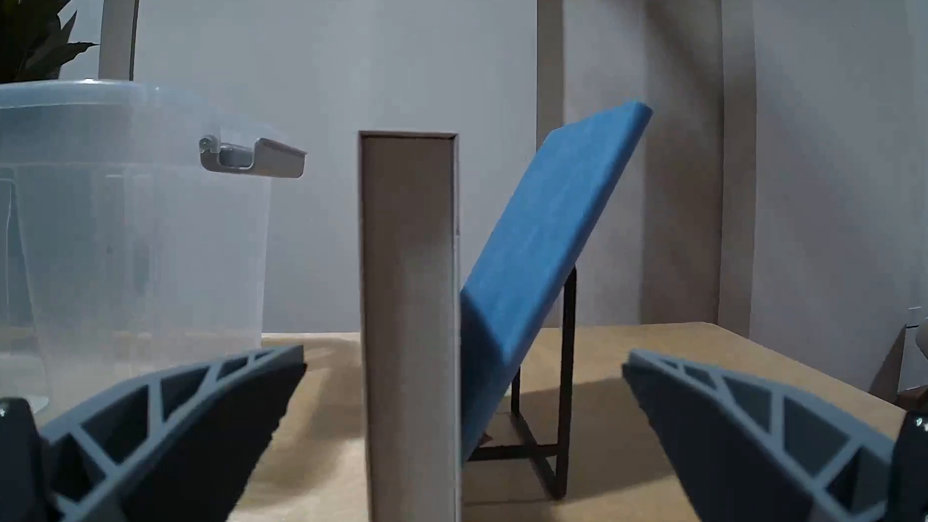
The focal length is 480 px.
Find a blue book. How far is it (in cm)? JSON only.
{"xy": [562, 195], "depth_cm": 28.5}
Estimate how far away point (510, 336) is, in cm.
25.0
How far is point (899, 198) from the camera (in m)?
1.678
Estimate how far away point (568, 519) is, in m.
0.257
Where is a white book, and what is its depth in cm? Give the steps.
Position in the image: (407, 171)
Opposite edges: (362, 364), (458, 363)
Apparent size = √((458 - 362)² + (364 - 363)²) = 96 px
Physical size ≈ 3.0 cm
Depth = focal length · physical size / apparent size = 480 · 3.0 / 96 = 15.0 cm
